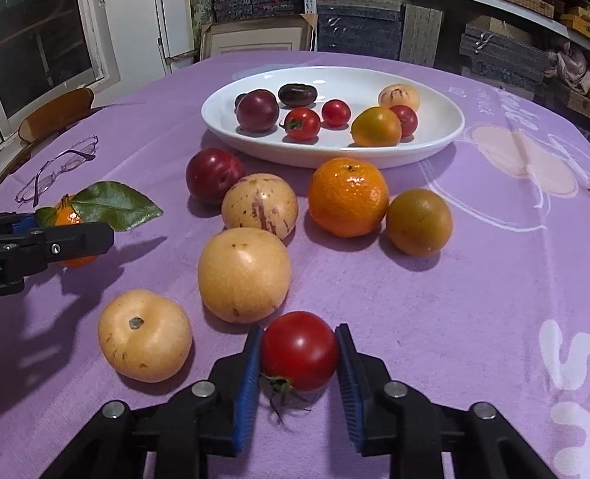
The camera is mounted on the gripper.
Calculate the distance from the surface at x=227, y=98 to the surface at x=454, y=208. Give it in cm. No need to be exact. -> 26 cm.
Calculate the distance from the surface at x=319, y=24 to the surface at x=196, y=428. Give it in cm. No need to be exact. -> 156 cm.
Calculate the distance from the surface at x=184, y=55 to the surface at x=141, y=53. Give it in cm. No need to be exact. -> 27 cm.
Is the surface at x=454, y=208 nearer to the camera than the surface at x=227, y=98, or the other way round? -> The surface at x=454, y=208.
